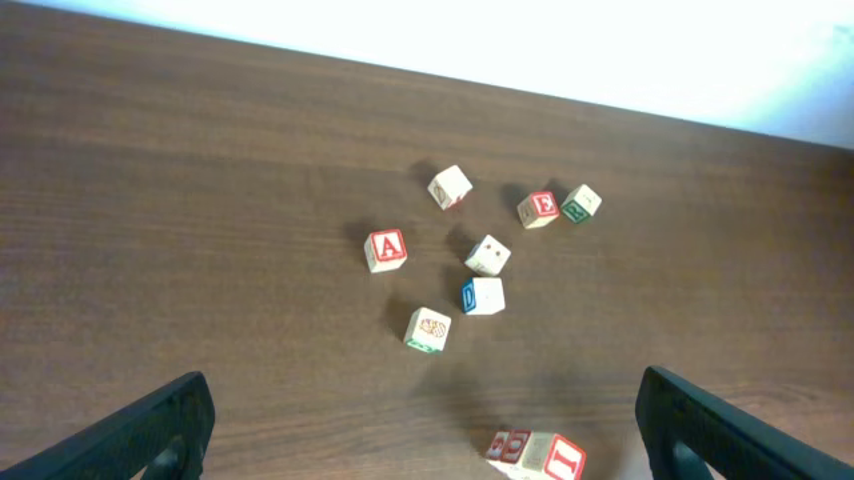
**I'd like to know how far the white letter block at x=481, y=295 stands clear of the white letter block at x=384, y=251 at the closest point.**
67 mm

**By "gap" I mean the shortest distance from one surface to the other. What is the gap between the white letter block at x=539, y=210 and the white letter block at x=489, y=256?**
62 mm

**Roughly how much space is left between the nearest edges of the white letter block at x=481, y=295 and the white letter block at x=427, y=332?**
30 mm

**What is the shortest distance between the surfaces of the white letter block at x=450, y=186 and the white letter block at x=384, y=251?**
72 mm

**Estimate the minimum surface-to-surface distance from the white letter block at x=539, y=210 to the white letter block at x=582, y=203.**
29 mm

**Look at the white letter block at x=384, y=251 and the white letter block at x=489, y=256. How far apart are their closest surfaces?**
67 mm

